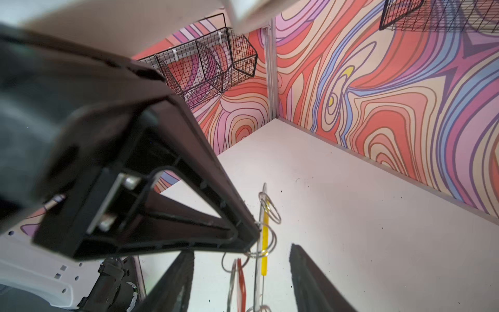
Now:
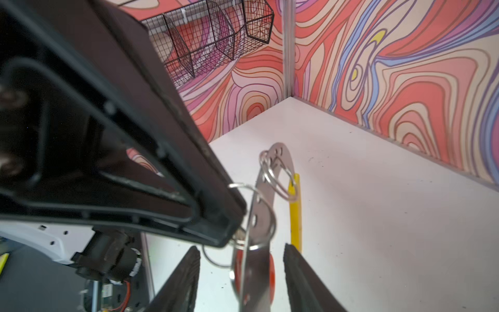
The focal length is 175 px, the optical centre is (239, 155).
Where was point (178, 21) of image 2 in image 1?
[170, 59]
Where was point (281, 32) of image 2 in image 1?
[264, 62]
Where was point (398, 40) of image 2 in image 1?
[364, 76]
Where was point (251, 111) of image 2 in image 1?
[240, 133]
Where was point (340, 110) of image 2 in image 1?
[321, 131]
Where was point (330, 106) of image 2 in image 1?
[311, 127]
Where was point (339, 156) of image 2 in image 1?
[322, 176]
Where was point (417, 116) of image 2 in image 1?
[386, 138]
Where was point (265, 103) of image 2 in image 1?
[253, 125]
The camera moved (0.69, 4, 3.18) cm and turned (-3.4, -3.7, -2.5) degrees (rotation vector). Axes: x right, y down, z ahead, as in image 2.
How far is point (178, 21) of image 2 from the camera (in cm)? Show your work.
Same point in image 1: (170, 59)
Lens distortion: small, but non-square pixels can throw off triangulation
Depth ≈ 46.8 cm
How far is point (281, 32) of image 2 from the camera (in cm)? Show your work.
Same point in image 1: (264, 62)
Lens distortion: small, but non-square pixels can throw off triangulation
Depth ≈ 66.6 cm
